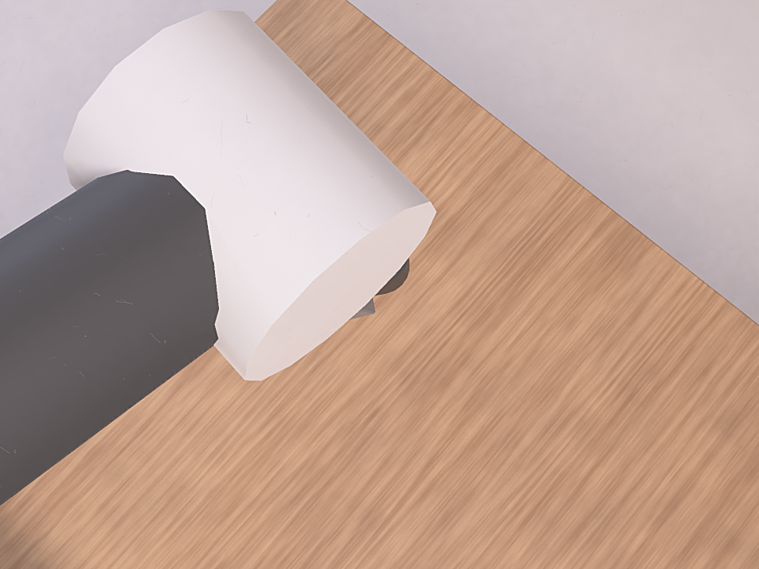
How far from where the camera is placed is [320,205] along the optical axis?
1.166ft

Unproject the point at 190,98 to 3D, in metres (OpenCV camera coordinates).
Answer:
(-0.070, -0.069, 0.366)

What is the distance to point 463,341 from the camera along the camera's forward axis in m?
0.897

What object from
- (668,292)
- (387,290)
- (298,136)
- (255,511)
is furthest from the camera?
(668,292)

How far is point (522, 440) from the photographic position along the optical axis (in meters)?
0.874

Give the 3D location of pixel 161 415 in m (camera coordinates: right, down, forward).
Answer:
(-0.194, 0.117, 0.877)

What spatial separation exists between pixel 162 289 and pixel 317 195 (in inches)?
2.56

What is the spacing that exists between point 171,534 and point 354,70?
1.538 ft

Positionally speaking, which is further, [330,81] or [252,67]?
[330,81]

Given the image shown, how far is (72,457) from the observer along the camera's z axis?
0.866 metres

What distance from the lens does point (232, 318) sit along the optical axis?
0.366m

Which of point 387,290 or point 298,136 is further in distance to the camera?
point 387,290

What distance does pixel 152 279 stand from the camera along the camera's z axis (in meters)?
0.350

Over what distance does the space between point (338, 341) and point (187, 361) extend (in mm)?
522

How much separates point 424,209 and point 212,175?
0.279 feet

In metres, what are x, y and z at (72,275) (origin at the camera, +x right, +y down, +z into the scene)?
(-0.107, -0.003, 0.341)

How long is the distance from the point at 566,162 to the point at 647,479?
32.49 inches

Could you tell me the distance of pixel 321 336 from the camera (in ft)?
1.420

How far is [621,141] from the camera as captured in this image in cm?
161.1

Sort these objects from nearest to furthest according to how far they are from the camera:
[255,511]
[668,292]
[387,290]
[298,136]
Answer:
[298,136] → [387,290] → [255,511] → [668,292]

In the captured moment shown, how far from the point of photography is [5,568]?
0.841 meters
